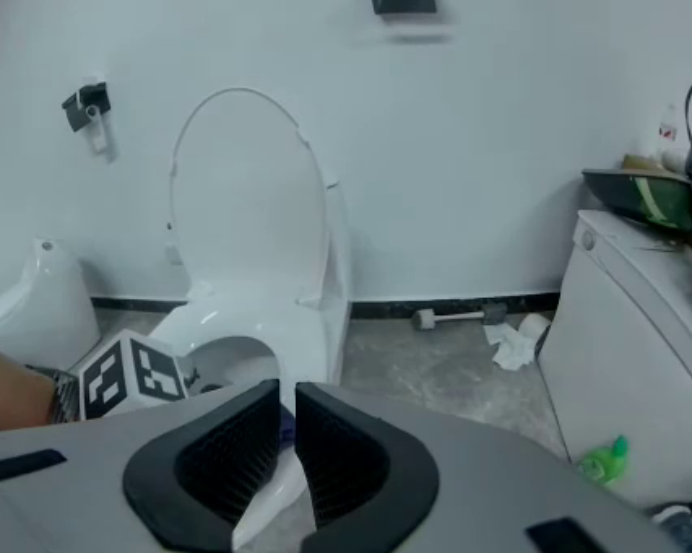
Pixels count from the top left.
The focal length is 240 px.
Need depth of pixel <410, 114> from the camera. 24.0 inches.
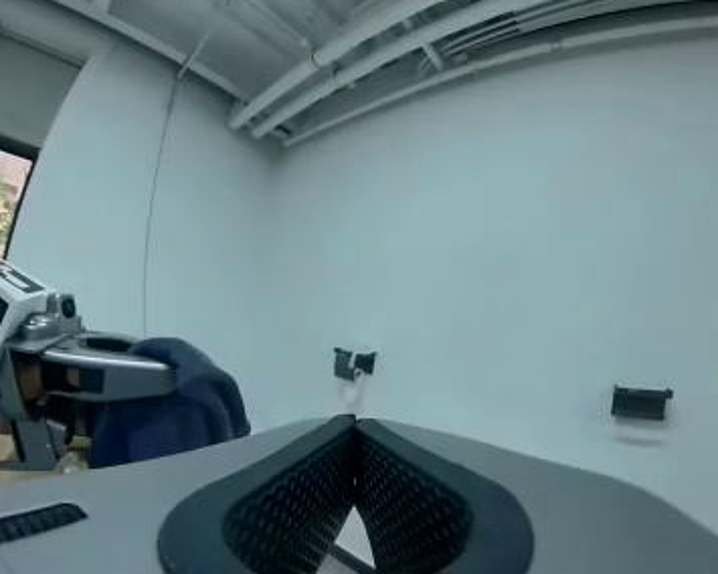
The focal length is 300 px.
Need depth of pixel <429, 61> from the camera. 52.4 inches.
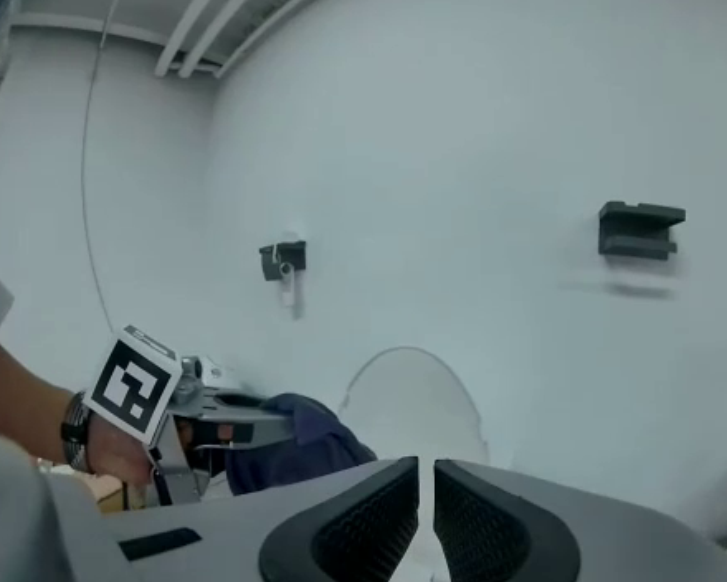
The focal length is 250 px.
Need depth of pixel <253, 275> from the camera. 49.3 inches.
